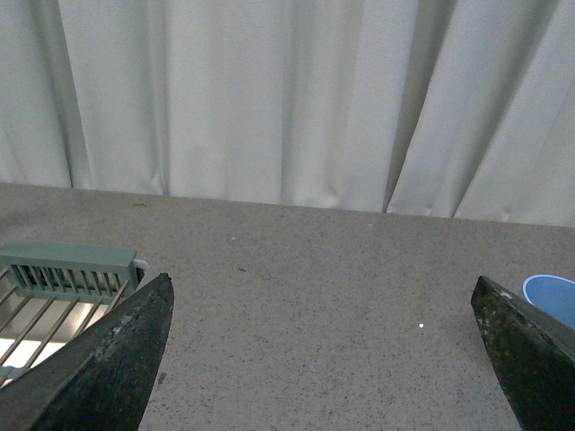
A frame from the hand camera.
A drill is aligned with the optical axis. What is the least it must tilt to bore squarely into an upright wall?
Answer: 33°.
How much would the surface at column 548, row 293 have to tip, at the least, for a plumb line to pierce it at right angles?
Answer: 65°.
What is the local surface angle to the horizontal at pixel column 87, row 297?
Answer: 37°.
